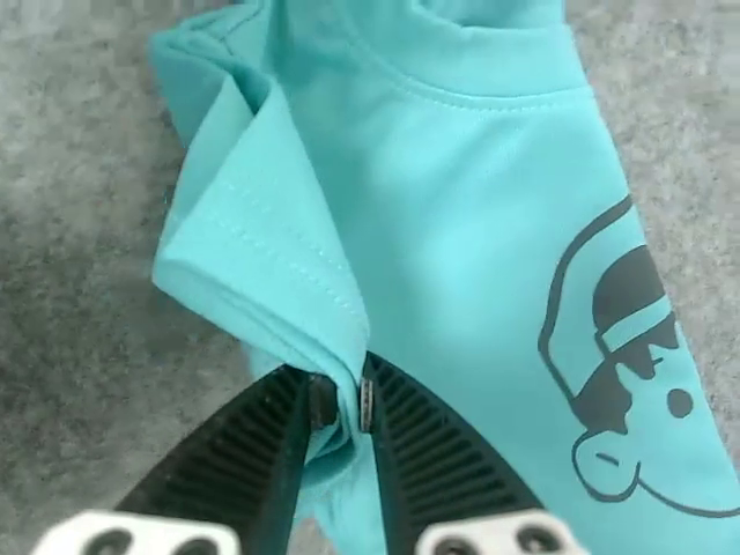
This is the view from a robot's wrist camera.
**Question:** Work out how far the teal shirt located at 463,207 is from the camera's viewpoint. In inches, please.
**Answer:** 6.7 inches, roughly.

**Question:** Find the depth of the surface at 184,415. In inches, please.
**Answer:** 6.9 inches, roughly.

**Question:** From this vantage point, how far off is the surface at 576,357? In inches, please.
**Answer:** The surface at 576,357 sits about 7.2 inches away.

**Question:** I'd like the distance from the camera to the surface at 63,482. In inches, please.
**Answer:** Looks like 6.8 inches.

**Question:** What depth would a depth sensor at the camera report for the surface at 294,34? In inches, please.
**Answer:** Roughly 6.2 inches from the viewpoint.

